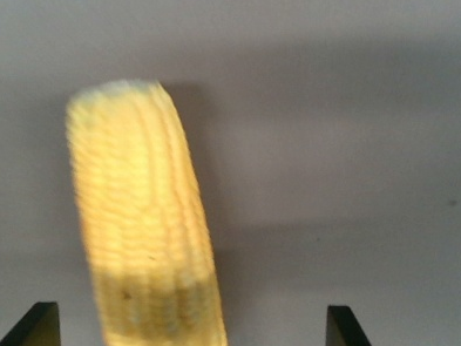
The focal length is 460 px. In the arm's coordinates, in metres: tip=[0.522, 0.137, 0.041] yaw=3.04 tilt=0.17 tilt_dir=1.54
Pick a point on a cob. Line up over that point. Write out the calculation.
Cob: pixel (151, 255)
Where the gripper would land: (198, 300)
Offset right in the image ≈ -0.016 m
Offset up in the image ≈ 0.021 m
Image right, in the arm's axes = (cos(yaw), sin(yaw)) = (cos(3.04), sin(3.04)) = (-0.995, 0.101)
Image up, in the arm's axes = (-sin(yaw), cos(yaw)) = (-0.101, -0.995)
Move = offset right · image right + offset up · image up = -0.016 · (-0.995, 0.101) + 0.021 · (-0.101, -0.995) = (0.014, -0.023) m
Target = tip + move = (0.522, 0.137) + (0.014, -0.023) = (0.536, 0.114) m
Distance to move = √(0.014² + (-0.023)²) = 0.027 m
Lined up before moving (within 0.02 m)? 0.027 ≥ 0.02, so no
